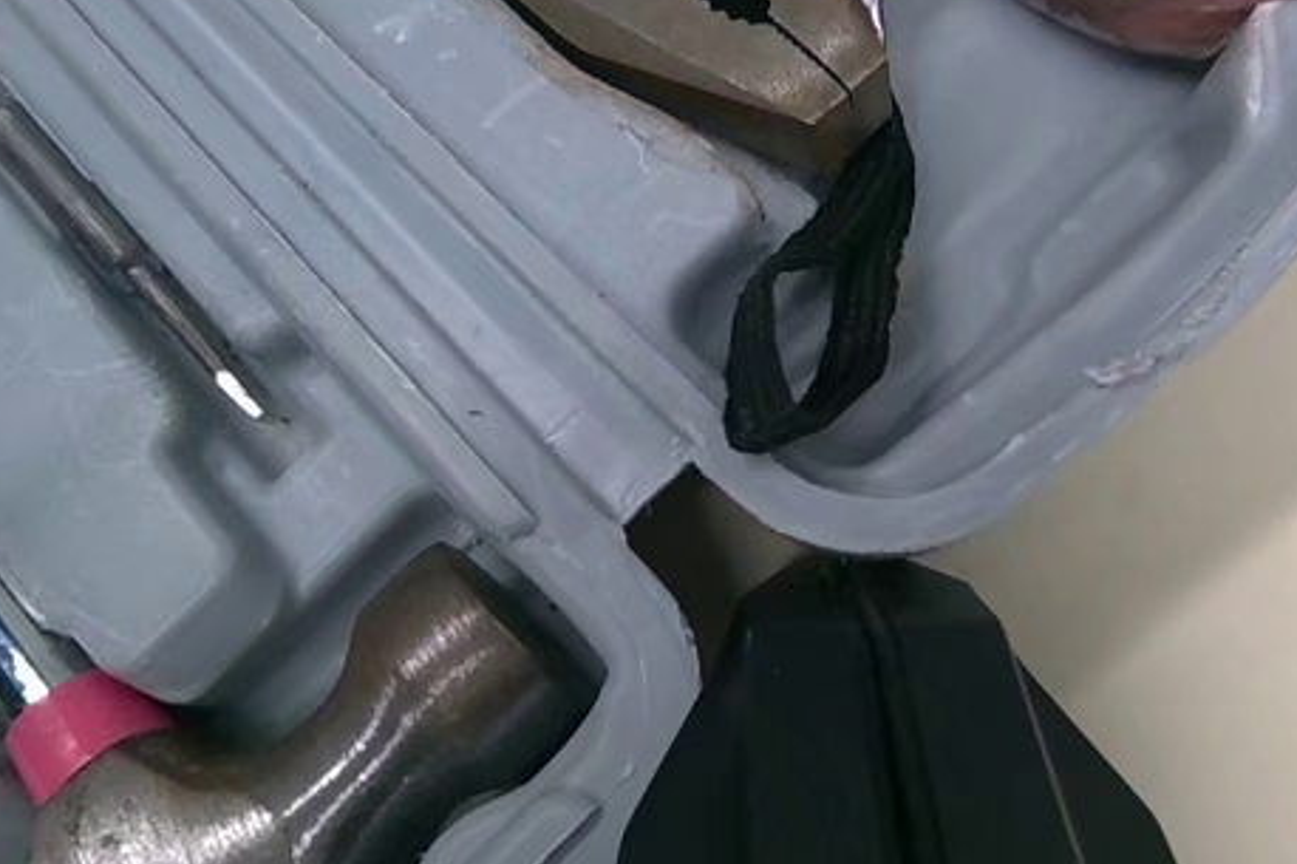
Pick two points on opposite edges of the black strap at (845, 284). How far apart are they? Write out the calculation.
Real size ≈ 1.2 cm
Opposite edges: (759, 270), (899, 294)
Apparent size = √((899 − 759)² + (294 − 270)²) = 142 px
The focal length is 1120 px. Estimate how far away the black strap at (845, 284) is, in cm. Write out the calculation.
Depth = focal length × real size ÷ apparent size = 1120 × 1.2 ÷ 142 = 9.5 cm
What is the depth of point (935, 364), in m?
0.096
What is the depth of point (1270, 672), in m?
0.096
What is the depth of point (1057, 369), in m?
0.088
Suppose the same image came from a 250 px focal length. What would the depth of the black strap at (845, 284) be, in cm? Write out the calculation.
Depth = focal length × real size ÷ apparent size = 250 × 1.2 ÷ 142 = 2.1 cm
